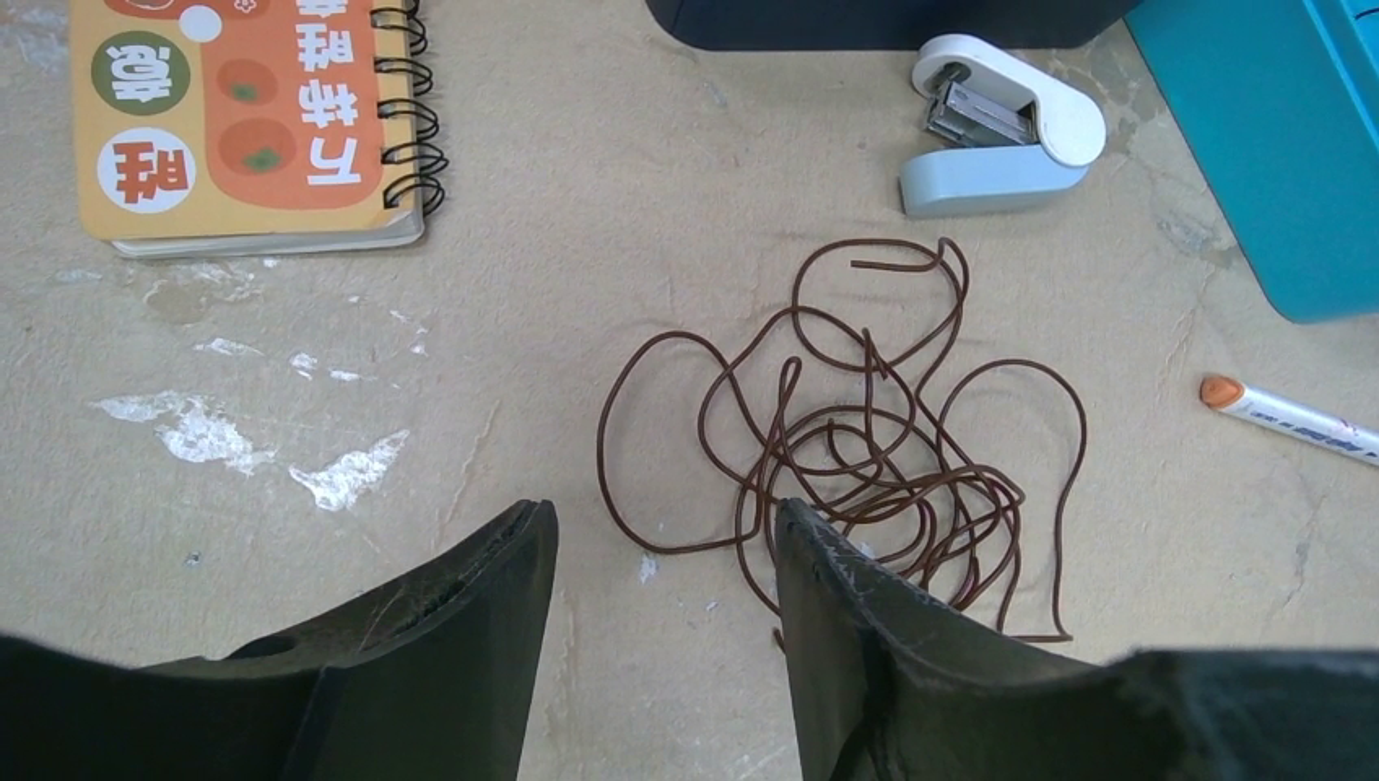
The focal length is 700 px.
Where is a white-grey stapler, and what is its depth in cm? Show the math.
Location: (1026, 126)
Endpoints: (927, 124), (1103, 146)
Span in pixels = sqrt((1103 - 927)**2 + (146 - 124)**2) = 177 px
Physical span ~ 5.8 cm
Depth = focal length * physical span / span in pixels = 700 * 5.8 / 177 = 22.9 cm
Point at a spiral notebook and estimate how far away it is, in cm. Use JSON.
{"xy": [261, 129], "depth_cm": 18.1}
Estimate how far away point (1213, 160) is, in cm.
26.9
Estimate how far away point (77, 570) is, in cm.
17.2
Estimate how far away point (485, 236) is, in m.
0.204
